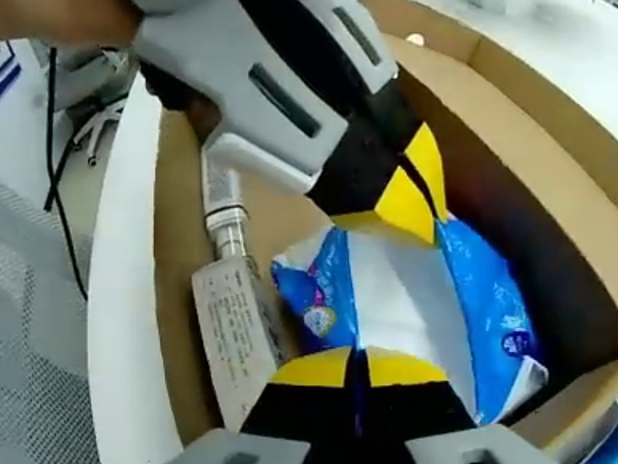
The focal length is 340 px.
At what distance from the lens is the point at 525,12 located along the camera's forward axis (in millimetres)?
407

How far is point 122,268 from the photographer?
246 millimetres

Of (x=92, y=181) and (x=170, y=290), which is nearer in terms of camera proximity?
(x=170, y=290)

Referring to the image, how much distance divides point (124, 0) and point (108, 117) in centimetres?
218.7

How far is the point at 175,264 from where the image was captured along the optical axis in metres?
0.149

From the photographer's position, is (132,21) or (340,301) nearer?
(132,21)

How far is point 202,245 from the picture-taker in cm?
19.9

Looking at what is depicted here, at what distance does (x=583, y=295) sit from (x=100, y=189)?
6.414 feet

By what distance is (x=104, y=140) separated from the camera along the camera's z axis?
1846 millimetres

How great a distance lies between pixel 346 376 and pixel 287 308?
4.18 inches

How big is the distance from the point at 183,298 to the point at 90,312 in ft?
0.500

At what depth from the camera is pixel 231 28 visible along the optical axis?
0.249 ft

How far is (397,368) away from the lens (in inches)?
3.56

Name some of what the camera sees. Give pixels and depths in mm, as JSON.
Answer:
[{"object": "labelled tube", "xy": [224, 191], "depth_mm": 228}, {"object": "box", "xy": [572, 167], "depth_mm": 196}]

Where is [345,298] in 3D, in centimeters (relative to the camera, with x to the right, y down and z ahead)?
(1.5, 2.9, 14.3)

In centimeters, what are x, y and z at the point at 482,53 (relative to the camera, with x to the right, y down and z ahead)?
(17.3, -18.1, 27.4)

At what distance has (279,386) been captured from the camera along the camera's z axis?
8.6 cm

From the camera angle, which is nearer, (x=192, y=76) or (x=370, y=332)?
(x=192, y=76)
